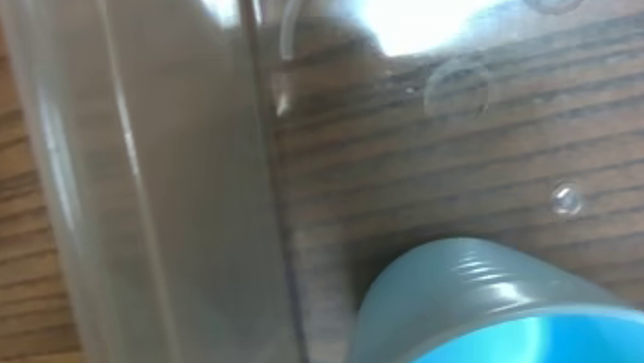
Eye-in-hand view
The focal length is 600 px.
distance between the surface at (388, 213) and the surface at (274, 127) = 4.0 cm
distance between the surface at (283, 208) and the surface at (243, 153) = 1.9 cm
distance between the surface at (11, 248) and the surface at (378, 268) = 10.9 cm
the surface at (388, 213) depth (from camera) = 17.1 cm
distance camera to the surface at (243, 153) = 17.0 cm
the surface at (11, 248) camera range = 17.9 cm
